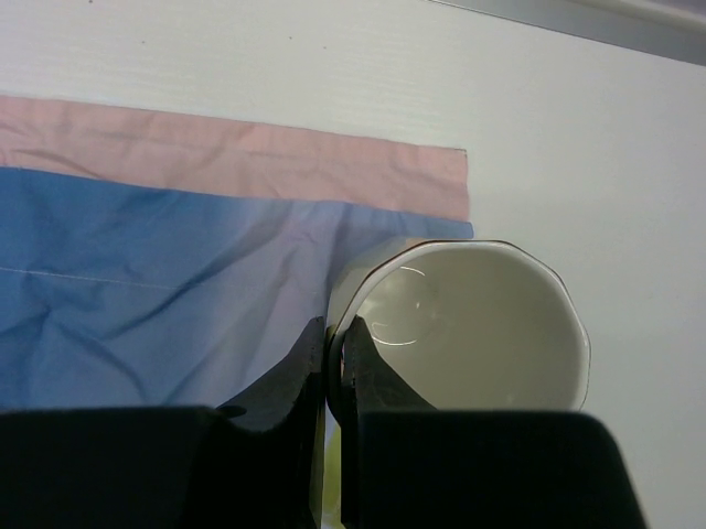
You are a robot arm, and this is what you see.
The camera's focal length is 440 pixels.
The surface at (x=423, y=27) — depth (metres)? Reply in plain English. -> Roughly 0.237 metres.
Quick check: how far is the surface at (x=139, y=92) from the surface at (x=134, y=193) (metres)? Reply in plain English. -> It comes to 0.051 metres.
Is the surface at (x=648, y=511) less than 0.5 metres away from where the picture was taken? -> Yep.
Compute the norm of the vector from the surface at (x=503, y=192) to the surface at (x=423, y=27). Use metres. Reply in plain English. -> My estimate is 0.102 metres.
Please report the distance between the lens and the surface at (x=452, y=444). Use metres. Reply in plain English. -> 0.032 metres, roughly.
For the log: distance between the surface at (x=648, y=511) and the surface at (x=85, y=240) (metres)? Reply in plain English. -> Straight line: 0.375 metres.
